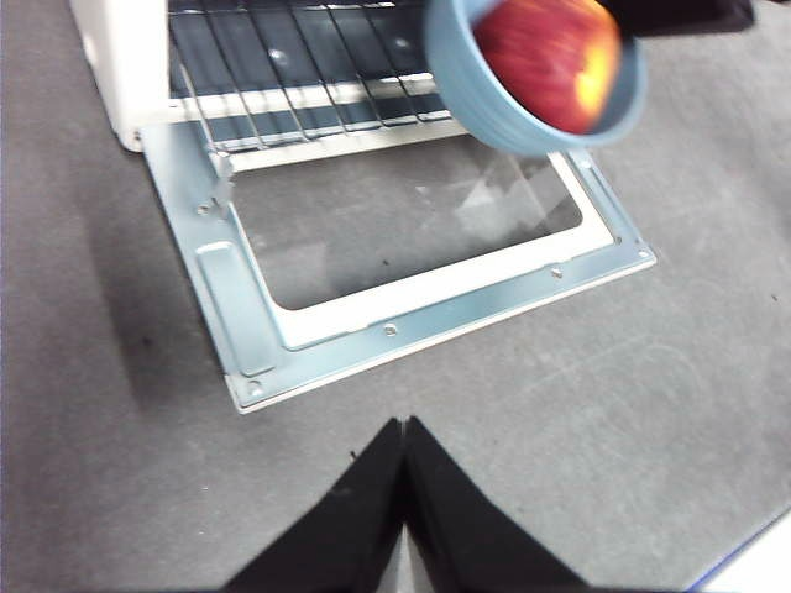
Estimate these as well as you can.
to get to the apple at (553, 50), which way does the gripper go and how far on each axis
No need to be exact.
=> 76 mm right, 89 mm up and 217 mm forward
My fingers need to get to the blue bowl at (476, 98). Left or right, up or down, forward or back, by how much each? No need to be exact.
=> 36 mm right, 66 mm up and 207 mm forward
Is the cream Toshiba oven at (347, 241) on the left or right of the gripper as seen in the photo?
=> left
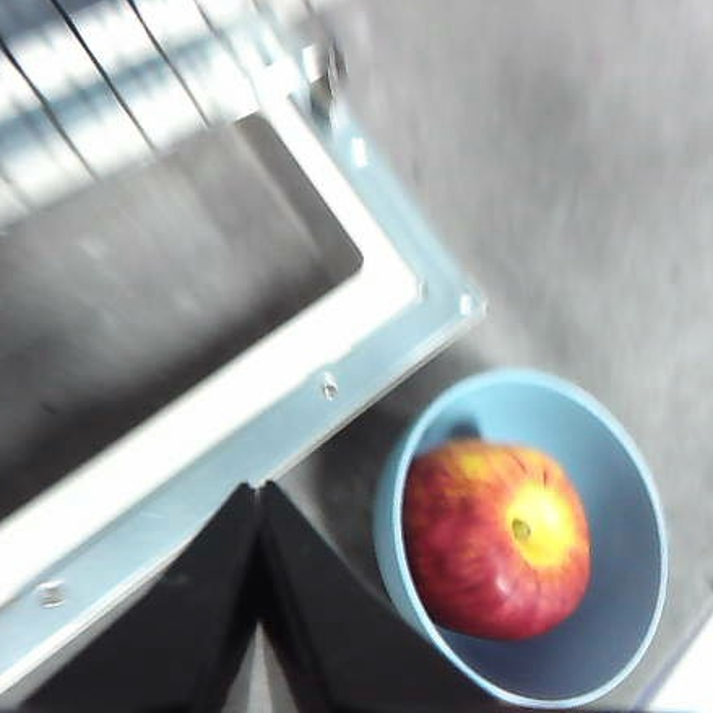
to get to the apple at (494, 518), which way does the gripper go and how far on each axis
No need to be exact.
=> 82 mm right, 86 mm down and 117 mm forward
My fingers need to get to the blue bowl at (569, 665). Left or right, up or down, forward or back, by how much each? No need to be exact.
=> 118 mm right, 151 mm down and 116 mm forward
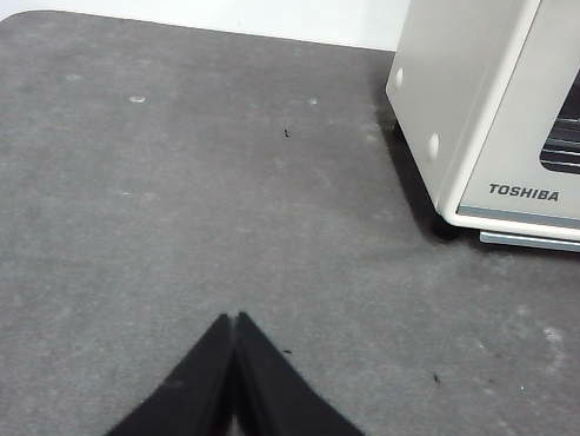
to get to the cream Toshiba oven at (493, 88), which way does the gripper go and how far on each axis
No need to be exact.
=> 138 mm right, 25 mm up and 186 mm forward
